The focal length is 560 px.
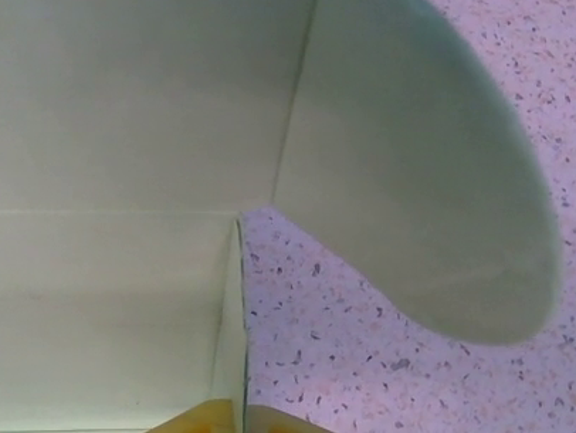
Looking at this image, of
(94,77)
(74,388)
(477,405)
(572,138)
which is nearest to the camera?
(94,77)

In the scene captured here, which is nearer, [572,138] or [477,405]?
[477,405]

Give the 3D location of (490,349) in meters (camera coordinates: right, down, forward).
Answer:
(0.076, 0.051, 0.218)

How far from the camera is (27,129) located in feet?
0.282

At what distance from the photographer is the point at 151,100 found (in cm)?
8.5

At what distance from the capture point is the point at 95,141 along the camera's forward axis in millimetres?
90

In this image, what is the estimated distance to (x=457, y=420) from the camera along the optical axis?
0.206 meters

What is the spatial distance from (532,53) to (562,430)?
0.172m

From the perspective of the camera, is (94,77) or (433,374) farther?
(433,374)

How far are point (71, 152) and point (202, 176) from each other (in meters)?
0.023

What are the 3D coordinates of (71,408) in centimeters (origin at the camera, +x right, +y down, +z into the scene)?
(-6.9, 6.1, 17.0)

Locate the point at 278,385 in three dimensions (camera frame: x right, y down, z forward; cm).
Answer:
(-0.3, 6.1, 19.9)

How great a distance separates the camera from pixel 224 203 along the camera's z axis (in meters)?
0.105

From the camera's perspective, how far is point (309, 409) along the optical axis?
19.8 centimetres

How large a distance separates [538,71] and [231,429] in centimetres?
25.2

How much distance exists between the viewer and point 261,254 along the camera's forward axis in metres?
0.217

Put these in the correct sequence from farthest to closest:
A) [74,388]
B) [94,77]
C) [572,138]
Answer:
[572,138], [74,388], [94,77]

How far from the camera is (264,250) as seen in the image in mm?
218

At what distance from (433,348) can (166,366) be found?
108 mm

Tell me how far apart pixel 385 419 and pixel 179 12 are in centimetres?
16.9

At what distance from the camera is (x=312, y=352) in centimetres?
20.6

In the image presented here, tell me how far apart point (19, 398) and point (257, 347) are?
8.3cm
